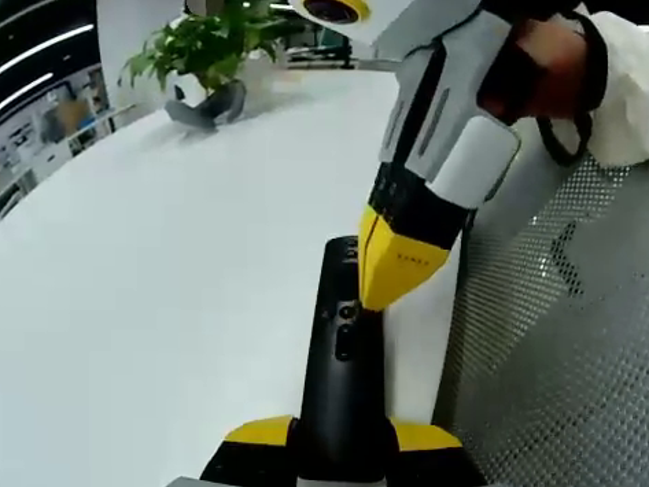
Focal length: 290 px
In this image, the depth of the black remote control at x=342, y=360 is roughly 12 cm.
Straight-line distance, point x=170, y=350 to the white worktop at x=139, y=305: 6 cm.
In this image, the white worktop at x=139, y=305 is behind point x=170, y=350 by roughly 3 cm.
A string stretched from the black remote control at x=342, y=360 to the potted plant at x=205, y=58 would measure 63 cm.
The distance from point x=329, y=176 to point x=129, y=354 is 25 cm.
